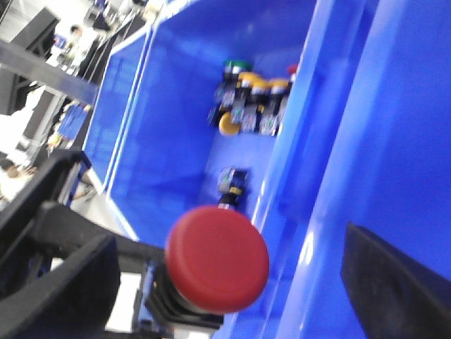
Give the end-effector-frame move to the red cap seen at (218, 258), all three parts.
Left by 0.4 centimetres / down by 0.6 centimetres / forward by 0.6 centimetres.
